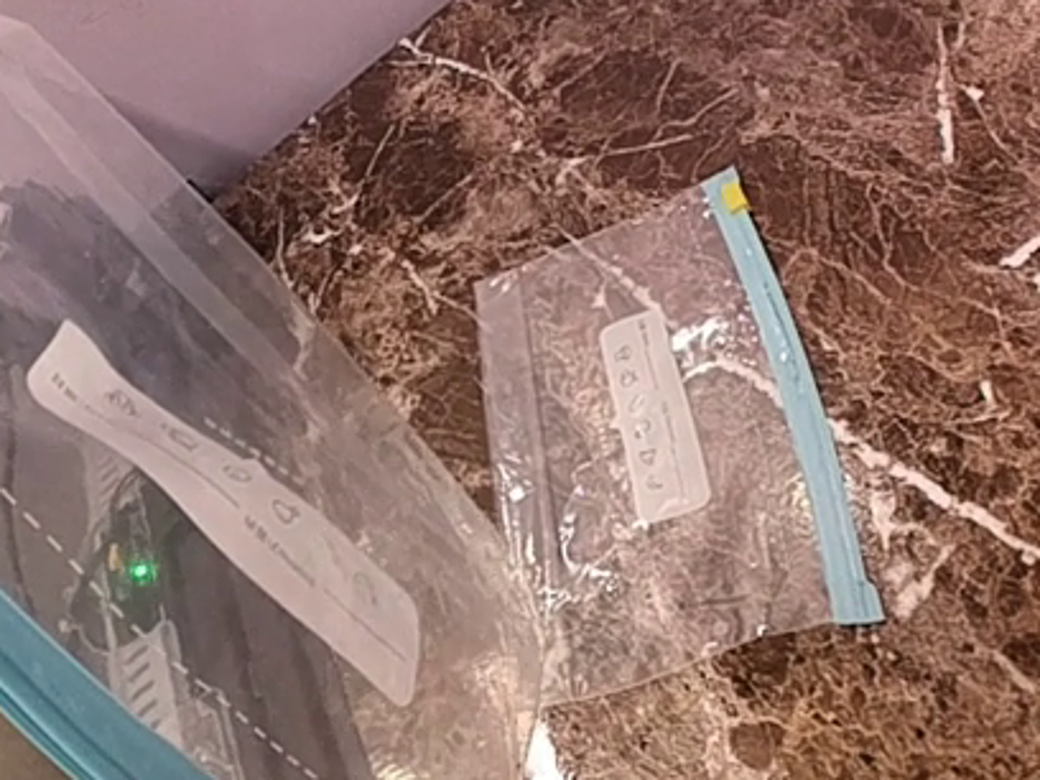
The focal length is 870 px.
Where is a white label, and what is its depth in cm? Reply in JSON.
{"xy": [646, 383], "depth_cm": 32.2}
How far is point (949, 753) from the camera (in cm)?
20.1
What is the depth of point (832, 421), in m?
0.27
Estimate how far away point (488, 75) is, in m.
0.49
